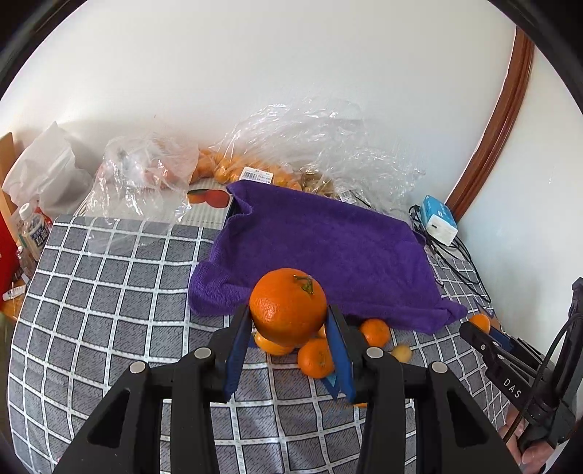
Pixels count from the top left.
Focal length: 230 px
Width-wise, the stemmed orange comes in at 4 cm.
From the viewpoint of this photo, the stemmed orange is 10 cm away.
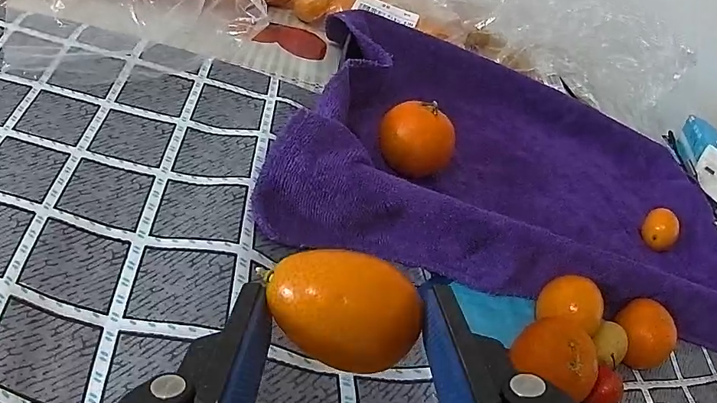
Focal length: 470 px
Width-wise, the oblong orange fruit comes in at 4 cm.
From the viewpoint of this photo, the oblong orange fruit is 10 cm away.
